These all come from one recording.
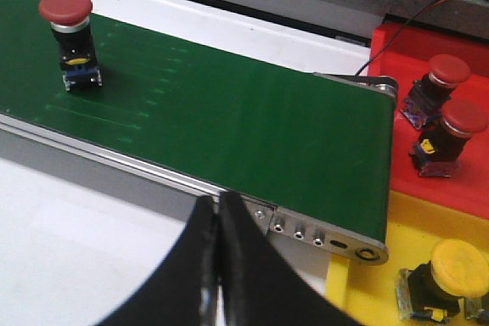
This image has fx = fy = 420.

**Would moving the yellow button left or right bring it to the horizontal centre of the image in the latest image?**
Left.

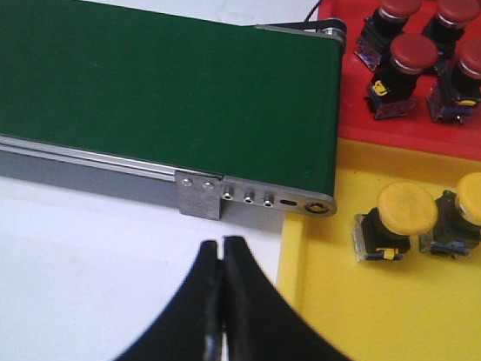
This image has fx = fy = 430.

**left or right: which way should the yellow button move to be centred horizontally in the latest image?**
Left.

